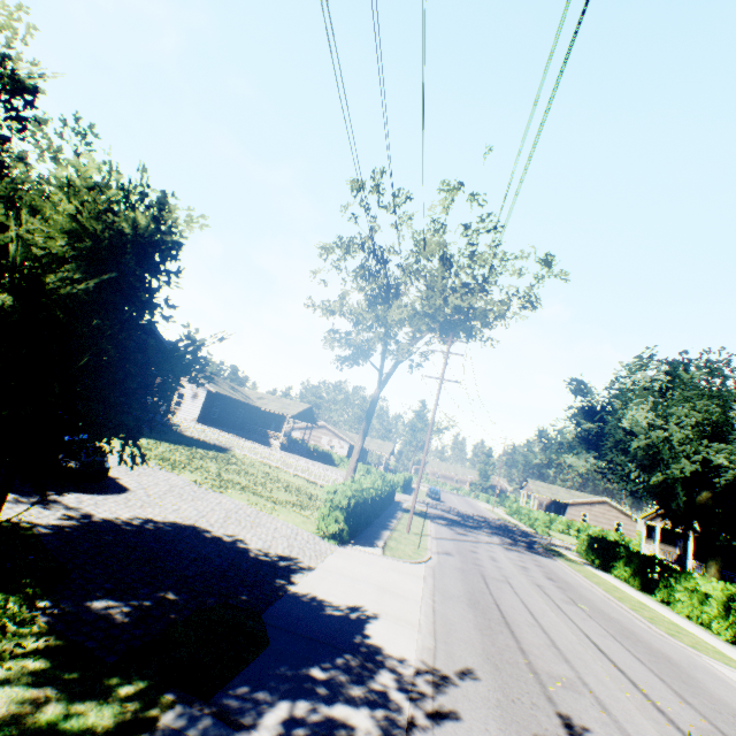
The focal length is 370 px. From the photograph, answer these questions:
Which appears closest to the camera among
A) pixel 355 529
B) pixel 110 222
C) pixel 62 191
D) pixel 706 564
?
pixel 62 191

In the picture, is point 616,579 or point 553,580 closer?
point 553,580

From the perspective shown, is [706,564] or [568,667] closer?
[568,667]

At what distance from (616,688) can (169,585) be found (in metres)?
10.3

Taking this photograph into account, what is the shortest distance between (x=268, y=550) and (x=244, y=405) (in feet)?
115

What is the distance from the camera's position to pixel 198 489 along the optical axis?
49.1 ft

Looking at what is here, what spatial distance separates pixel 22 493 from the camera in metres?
8.98

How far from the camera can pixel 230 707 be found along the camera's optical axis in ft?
15.9

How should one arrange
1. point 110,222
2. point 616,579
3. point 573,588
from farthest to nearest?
point 616,579 → point 573,588 → point 110,222

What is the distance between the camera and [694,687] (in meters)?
9.77

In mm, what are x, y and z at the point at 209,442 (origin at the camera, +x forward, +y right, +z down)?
(31594, -13575, 6368)

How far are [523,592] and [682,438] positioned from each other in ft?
40.1

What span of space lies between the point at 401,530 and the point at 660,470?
1344cm

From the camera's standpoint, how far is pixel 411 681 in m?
6.57

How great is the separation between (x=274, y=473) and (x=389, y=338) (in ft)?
41.8

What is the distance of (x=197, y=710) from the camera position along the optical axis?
461 cm

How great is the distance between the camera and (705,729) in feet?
25.3

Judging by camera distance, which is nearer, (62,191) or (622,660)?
(62,191)

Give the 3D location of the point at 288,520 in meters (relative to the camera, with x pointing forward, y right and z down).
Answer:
(15.30, -3.32, 6.33)

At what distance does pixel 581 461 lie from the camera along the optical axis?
22891 mm

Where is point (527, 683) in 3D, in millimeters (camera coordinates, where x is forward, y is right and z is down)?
(7613, 3295, 6531)

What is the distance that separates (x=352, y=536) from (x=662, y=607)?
54.4 ft

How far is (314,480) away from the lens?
2878 centimetres
